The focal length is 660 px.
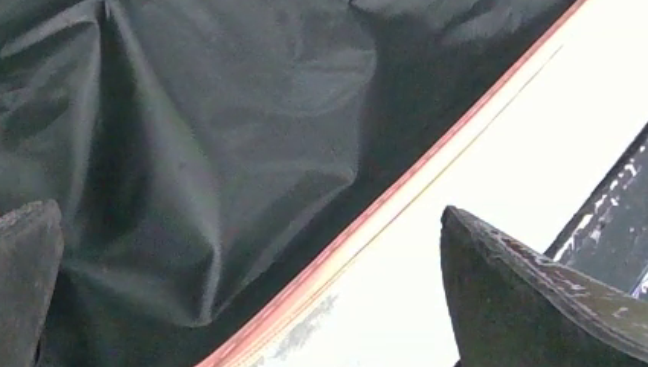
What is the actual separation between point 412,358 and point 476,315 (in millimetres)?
271

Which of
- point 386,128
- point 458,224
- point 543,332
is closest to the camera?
point 543,332

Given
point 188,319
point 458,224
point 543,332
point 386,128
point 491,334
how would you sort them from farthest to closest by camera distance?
1. point 386,128
2. point 188,319
3. point 458,224
4. point 491,334
5. point 543,332

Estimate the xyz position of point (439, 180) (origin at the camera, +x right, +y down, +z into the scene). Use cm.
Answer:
(4.6, -0.2, 26.8)

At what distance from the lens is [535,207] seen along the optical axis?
1.449 ft

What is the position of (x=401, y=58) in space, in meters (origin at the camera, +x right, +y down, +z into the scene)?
(0.040, -0.066, 0.345)

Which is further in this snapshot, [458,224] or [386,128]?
[386,128]

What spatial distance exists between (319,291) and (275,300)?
0.053ft

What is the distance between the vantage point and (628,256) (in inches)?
18.58

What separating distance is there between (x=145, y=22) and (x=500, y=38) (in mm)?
176

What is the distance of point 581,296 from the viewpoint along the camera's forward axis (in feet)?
0.316

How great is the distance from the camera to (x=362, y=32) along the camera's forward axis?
0.356 meters

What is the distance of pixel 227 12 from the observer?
320mm

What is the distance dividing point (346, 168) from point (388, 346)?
0.126m

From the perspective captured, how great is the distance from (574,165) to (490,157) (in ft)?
0.238

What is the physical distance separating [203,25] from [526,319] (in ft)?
0.813

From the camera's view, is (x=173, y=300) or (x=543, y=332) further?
(x=173, y=300)

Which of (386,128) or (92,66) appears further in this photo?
(386,128)

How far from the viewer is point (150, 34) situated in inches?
11.74

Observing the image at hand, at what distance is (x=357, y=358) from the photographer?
368 mm

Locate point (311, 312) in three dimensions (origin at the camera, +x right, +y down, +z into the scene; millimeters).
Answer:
(-7, 69, 359)

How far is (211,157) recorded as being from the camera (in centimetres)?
28.8

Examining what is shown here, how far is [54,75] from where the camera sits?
283 millimetres
